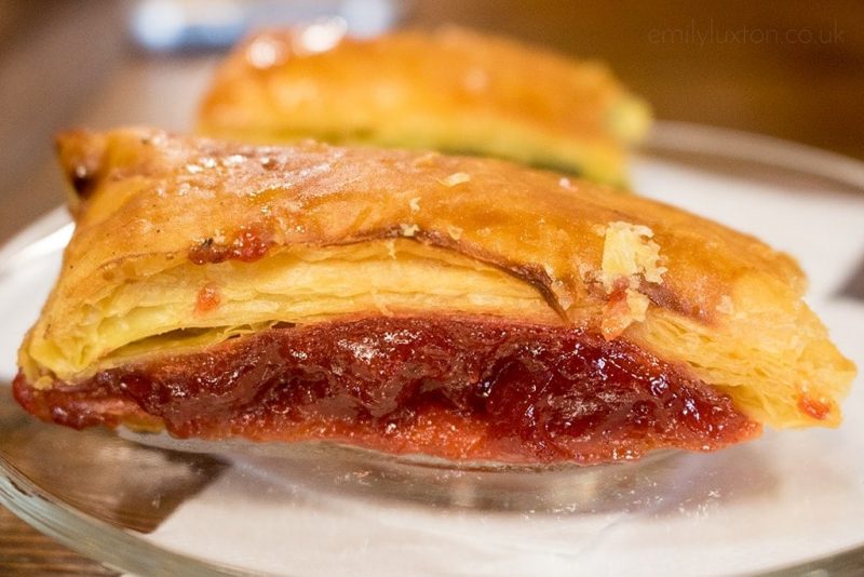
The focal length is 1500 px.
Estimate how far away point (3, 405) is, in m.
0.208
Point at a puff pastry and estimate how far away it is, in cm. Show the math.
Position in the image: (410, 310)
Endpoints: (61, 278), (851, 368)
Apparent span = √((851 − 61)² + (368 − 278)²) = 795 px
Actual span ≈ 10.6 cm
Depth = focal length × actual span / apparent span = 1500 × 10.6 / 795 = 20.0 cm
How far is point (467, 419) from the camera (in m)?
0.203
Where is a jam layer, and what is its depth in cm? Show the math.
Position in the image: (415, 392)
Endpoints: (15, 381), (755, 425)
Apparent span = √((755 − 15)² + (425 − 381)²) = 741 px
Actual span ≈ 10.0 cm
Depth = focal length × actual span / apparent span = 1500 × 10.0 / 741 = 20.2 cm
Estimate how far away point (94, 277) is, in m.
0.195
